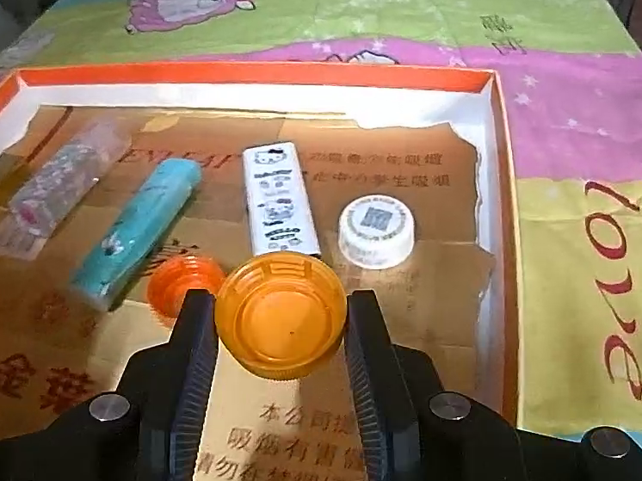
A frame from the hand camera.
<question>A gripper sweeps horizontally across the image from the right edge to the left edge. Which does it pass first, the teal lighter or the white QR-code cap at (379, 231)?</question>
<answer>the white QR-code cap</answer>
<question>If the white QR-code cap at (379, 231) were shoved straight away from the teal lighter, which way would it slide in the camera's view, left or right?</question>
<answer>right</answer>
